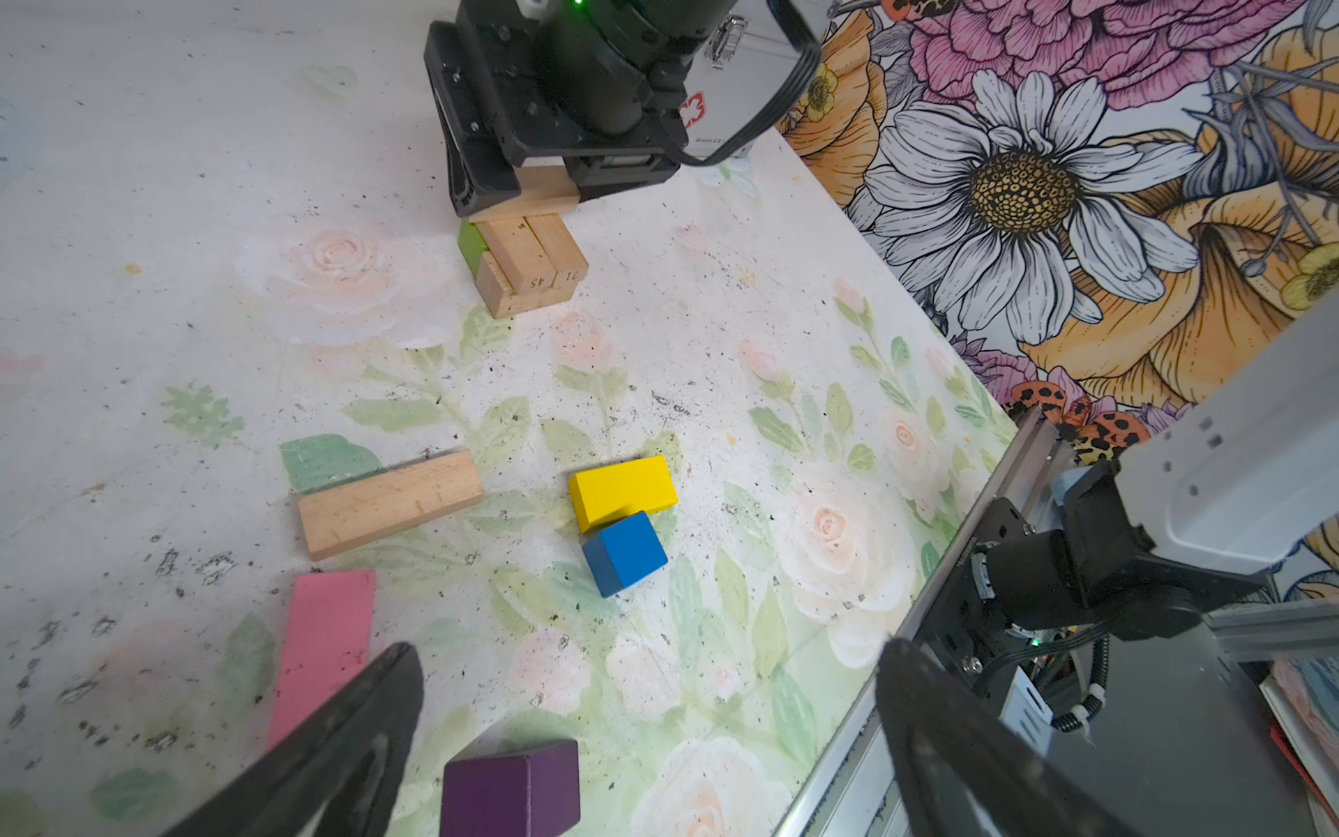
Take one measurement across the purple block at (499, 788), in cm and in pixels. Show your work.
Physical span ≈ 5.6 cm
Edges: (443, 788), (579, 788)
Span in the image = 579 - 443 = 136 px
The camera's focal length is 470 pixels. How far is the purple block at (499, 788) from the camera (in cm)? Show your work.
Distance from the camera = focal length * physical span / span in the image = 470 * 5.6 / 136 = 19.4 cm
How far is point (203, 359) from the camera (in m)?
0.23
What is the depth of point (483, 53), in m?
0.19
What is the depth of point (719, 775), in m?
0.24
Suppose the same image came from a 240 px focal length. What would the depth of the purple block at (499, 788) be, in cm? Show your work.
Distance from the camera = focal length * physical span / span in the image = 240 * 5.6 / 136 = 9.9 cm
